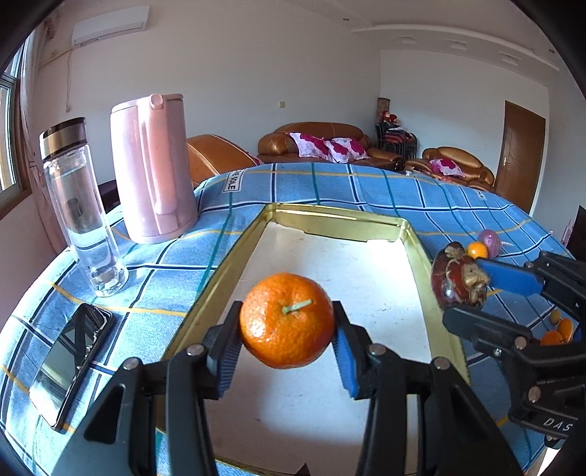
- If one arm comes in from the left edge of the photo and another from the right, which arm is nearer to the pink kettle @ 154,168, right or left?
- Left.
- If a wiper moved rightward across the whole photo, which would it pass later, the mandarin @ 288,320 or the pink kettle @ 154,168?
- The mandarin.
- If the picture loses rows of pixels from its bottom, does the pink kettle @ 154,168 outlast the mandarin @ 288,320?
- Yes.
